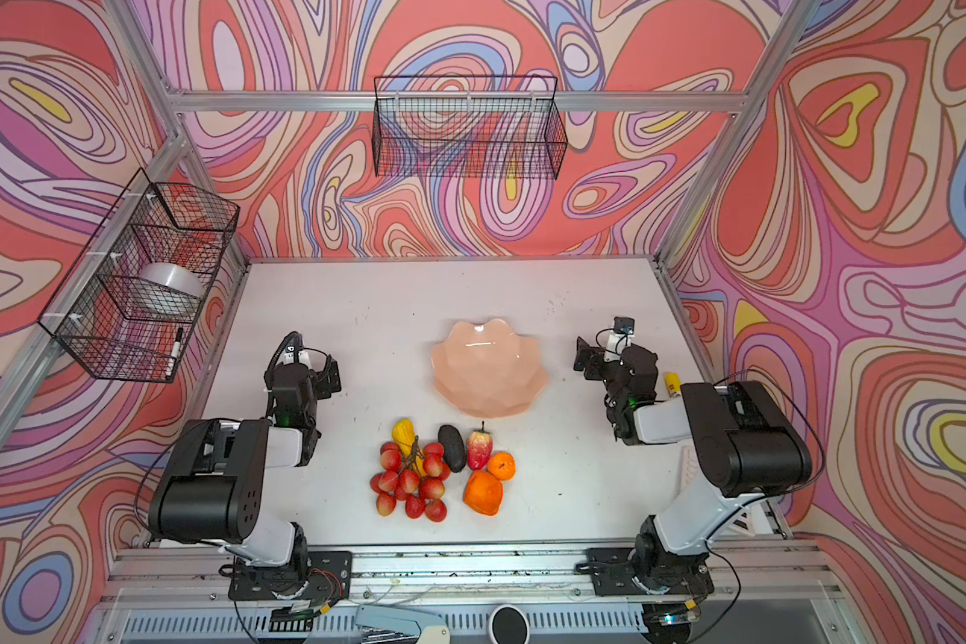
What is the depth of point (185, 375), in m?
1.005
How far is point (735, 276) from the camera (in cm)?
98.7
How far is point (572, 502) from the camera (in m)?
0.830
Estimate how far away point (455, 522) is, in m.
0.808
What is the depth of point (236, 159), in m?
1.038
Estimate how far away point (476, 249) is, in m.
1.272
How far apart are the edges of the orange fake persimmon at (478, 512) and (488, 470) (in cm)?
7.3
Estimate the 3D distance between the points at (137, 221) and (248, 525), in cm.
59.6
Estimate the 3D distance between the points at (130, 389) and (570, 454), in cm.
85.6
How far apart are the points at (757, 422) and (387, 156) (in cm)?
87.5
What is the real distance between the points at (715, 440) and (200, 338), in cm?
105.6
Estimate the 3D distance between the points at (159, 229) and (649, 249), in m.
1.217
